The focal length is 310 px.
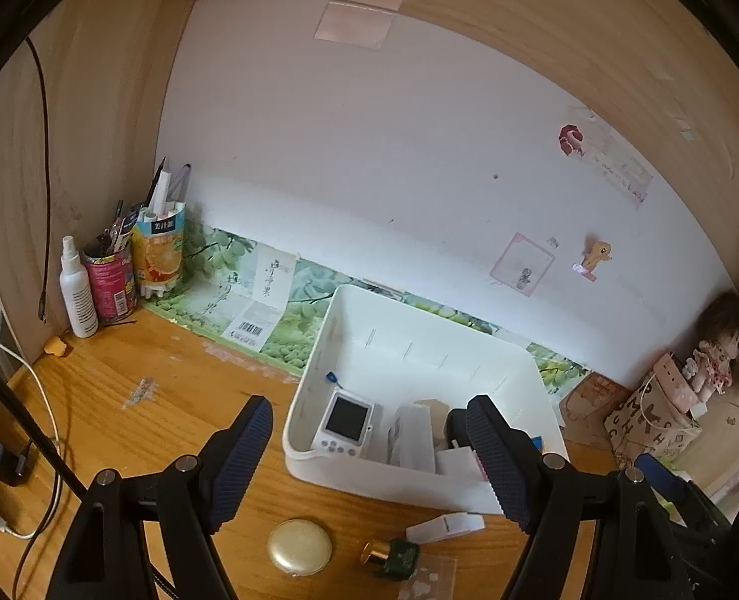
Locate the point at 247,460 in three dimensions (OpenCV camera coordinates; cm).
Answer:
(-3.8, 5.0, 8.2)

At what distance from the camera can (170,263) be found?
14.00 inches

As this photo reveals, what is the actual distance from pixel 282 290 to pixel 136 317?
223 mm

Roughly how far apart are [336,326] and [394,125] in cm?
27.3

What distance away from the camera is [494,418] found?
0.300ft

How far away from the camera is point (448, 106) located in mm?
289

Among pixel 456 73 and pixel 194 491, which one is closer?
pixel 194 491

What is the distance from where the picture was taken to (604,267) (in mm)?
347

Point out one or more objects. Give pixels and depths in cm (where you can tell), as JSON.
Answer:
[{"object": "doll", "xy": [717, 344]}, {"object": "screen", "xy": [346, 424], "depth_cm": 30.1}, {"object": "gold cap", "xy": [375, 552], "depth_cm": 19.1}, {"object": "spray bottle", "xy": [78, 288]}, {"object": "white bin", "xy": [311, 380]}, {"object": "gold round compact", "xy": [299, 547], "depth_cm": 18.7}]

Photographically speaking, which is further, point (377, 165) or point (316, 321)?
point (316, 321)

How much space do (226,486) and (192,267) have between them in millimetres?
458

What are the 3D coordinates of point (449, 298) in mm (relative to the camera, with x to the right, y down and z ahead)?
(108, -2, 410)

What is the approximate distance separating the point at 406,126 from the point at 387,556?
42.6 centimetres

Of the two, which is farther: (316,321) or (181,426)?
(316,321)

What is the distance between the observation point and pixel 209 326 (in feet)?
1.233

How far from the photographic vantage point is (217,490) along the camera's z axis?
0.061m

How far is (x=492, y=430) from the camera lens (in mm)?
87

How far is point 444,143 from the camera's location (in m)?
0.313
